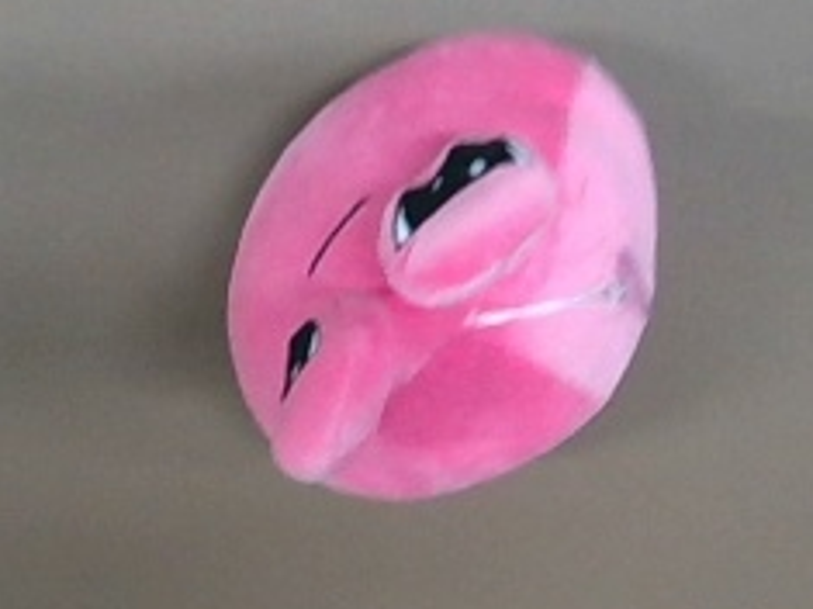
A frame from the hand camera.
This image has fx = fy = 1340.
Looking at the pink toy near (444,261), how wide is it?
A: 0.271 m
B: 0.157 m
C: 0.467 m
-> B
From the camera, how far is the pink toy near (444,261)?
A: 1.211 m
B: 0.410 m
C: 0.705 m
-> B
